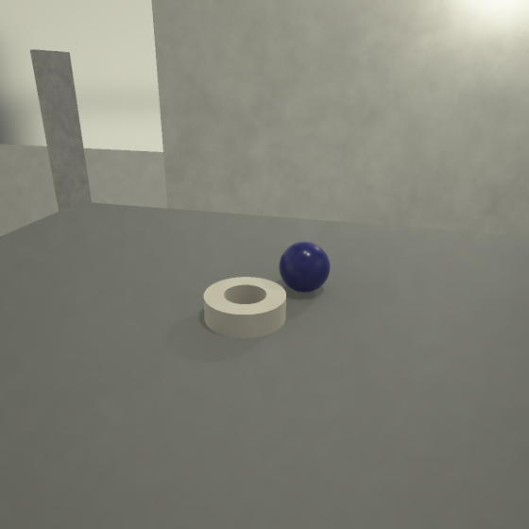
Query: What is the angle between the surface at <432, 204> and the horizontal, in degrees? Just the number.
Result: 90
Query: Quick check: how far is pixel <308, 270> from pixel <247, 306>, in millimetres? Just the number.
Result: 65
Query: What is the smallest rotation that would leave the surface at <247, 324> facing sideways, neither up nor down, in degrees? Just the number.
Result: 0
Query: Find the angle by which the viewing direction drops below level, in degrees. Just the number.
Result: 23
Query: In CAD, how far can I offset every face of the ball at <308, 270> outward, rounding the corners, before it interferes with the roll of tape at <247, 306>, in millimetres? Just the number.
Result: 15
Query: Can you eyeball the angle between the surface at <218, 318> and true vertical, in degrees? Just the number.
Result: 0
